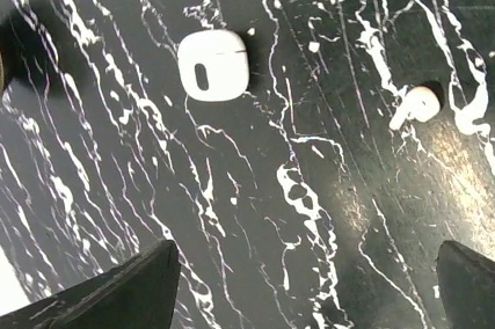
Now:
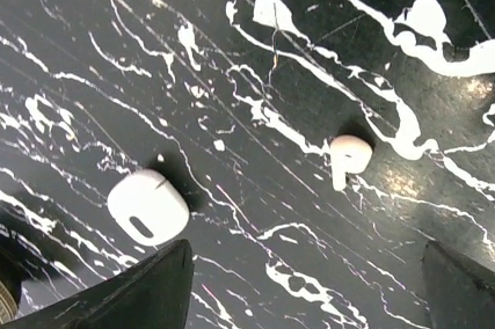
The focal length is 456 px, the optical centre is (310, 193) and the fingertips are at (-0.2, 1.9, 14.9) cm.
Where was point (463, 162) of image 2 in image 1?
out of view
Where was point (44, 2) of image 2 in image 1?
out of view
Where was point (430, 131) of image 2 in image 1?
[491, 118]
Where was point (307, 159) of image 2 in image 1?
[381, 93]
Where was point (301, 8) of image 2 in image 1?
out of view
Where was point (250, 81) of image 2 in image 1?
[378, 10]
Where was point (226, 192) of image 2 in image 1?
[290, 88]
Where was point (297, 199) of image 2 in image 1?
[349, 122]
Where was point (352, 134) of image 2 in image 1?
[432, 90]
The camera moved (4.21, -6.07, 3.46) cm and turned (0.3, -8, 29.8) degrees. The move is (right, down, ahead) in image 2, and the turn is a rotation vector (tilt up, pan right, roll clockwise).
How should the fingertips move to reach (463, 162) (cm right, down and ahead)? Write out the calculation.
Same point in image 1: out of view, so can't triangulate
Depth ≈ 18.4 cm
Right of the camera = (x − centre x) × depth / focal length = (463 − 310) × 18.4 / 456 = 6.2 cm
Down from the camera = (y − centre y) × depth / focal length = (162 − 193) × 18.4 / 456 = -1.3 cm
From the fingertips = (right, down, depth) − fingertips = (6.2, -1.3, 18.4) − (-0.2, 1.9, 14.9) = (6.4, -3.2, 3.5) cm
Would the fingertips close on that exact spot? no
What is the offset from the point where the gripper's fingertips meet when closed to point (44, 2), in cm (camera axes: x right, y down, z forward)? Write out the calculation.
Same point in image 1: out of view, so can't triangulate
Depth ≈ 23.5 cm
Right of the camera ≈ -13.9 cm
Down from the camera ≈ -10.0 cm
From the fingertips = (right, down, depth) − fingertips = (-13.9, -10.0, 23.5) − (-0.2, 1.9, 14.9) = (-13.7, -11.9, 8.6) cm
Would the fingertips close on that exact spot? no
